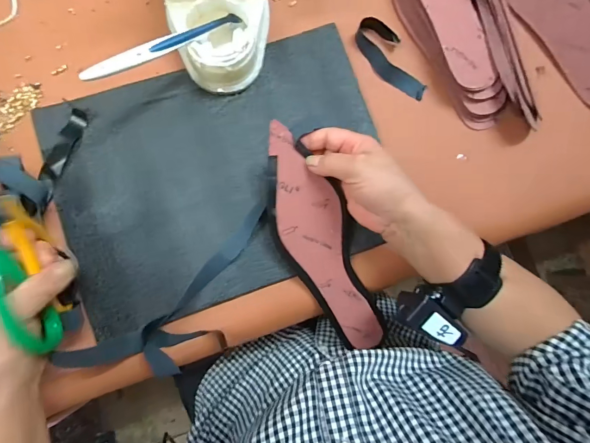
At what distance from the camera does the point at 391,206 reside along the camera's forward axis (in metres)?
0.299

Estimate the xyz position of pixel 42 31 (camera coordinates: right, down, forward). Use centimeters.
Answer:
(-27.3, -20.6, 38.8)

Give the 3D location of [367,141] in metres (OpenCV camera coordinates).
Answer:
(0.064, -0.071, 0.318)

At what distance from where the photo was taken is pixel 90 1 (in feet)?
1.308

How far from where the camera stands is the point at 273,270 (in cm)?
36.7

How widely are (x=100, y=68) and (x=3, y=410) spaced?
0.871ft

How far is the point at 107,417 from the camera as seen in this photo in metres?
1.002

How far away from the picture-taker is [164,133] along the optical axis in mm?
379

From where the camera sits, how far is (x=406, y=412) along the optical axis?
0.279m

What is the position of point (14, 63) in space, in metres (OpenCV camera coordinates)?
(-0.299, -0.168, 0.381)

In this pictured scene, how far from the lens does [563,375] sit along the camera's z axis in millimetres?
275

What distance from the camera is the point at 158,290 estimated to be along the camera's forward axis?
0.352 m

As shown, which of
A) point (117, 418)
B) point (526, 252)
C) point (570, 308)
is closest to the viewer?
point (570, 308)

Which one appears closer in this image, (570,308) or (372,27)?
(570,308)

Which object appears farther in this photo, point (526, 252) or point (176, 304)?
point (526, 252)

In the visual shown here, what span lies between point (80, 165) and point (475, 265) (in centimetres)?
38.9

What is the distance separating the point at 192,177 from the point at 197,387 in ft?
0.962

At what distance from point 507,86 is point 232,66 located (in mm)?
291

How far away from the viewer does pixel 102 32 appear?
395 mm

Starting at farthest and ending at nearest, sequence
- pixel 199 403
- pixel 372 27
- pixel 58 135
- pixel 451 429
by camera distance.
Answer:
pixel 199 403
pixel 372 27
pixel 58 135
pixel 451 429

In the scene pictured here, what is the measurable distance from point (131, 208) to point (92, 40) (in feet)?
0.641

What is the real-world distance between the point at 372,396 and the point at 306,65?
337 mm
